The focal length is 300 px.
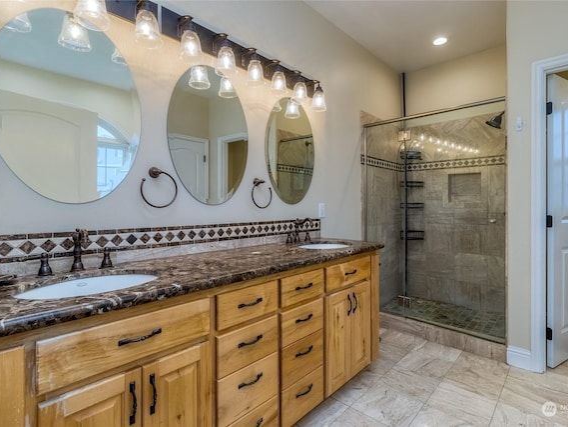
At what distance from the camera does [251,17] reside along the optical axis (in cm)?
204

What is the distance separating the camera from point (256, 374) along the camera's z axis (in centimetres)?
130

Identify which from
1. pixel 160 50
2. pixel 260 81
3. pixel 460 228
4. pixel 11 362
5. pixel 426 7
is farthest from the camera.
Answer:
pixel 460 228

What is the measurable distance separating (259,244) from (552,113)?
2.19 metres

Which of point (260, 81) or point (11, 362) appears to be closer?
point (11, 362)

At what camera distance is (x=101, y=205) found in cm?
142

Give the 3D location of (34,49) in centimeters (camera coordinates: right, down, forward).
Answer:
(-102, -67, 129)

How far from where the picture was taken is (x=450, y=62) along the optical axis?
341 cm

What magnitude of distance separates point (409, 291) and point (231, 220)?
2442mm

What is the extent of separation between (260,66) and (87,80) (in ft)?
3.29

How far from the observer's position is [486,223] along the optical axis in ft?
9.69

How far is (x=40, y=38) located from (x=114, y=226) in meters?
0.83

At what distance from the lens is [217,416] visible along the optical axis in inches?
45.8

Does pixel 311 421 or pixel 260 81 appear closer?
pixel 311 421

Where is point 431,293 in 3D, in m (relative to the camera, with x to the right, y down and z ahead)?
(1.64, 0.89, 3.31)

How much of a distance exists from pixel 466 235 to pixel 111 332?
3.26 metres

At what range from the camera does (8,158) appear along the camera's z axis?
1207 mm

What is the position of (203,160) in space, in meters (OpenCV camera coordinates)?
(-0.48, -0.31, 1.82)

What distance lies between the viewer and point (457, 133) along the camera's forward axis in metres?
3.08

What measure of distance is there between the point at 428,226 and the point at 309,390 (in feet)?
8.01

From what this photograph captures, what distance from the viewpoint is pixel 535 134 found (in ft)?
6.55

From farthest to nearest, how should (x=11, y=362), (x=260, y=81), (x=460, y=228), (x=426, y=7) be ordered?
(x=460, y=228) > (x=426, y=7) > (x=260, y=81) > (x=11, y=362)

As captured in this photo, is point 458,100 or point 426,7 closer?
point 426,7
